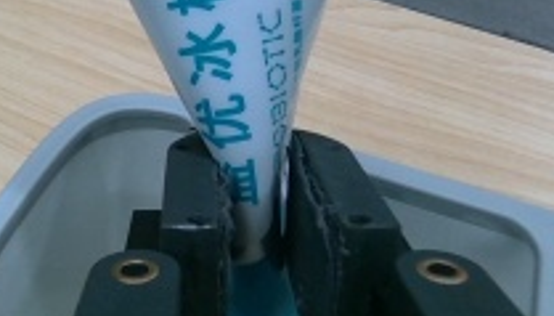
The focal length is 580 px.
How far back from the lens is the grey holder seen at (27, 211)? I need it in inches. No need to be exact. 5 inches
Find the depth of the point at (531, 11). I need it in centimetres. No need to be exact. 137 centimetres
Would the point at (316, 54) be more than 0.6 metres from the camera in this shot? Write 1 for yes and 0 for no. 0
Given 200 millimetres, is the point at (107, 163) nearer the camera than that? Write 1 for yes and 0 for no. 1
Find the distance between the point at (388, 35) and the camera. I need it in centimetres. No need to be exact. 35 centimetres
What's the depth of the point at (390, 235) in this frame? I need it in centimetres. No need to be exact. 8 centimetres
